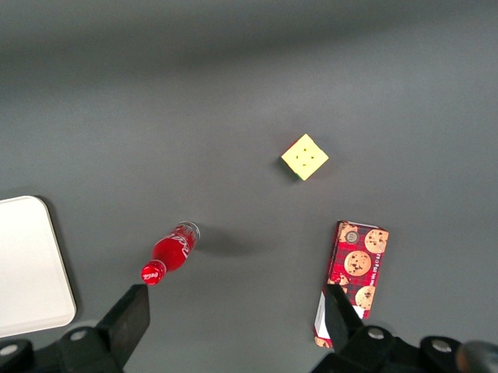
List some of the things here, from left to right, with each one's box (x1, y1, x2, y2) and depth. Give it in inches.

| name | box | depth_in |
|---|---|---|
| white tray | [0, 196, 76, 337] | 23.3 |
| red soda bottle | [142, 221, 200, 285] | 17.8 |
| yellow cube | [281, 134, 328, 180] | 19.6 |
| red cookie box | [314, 221, 389, 348] | 20.9 |

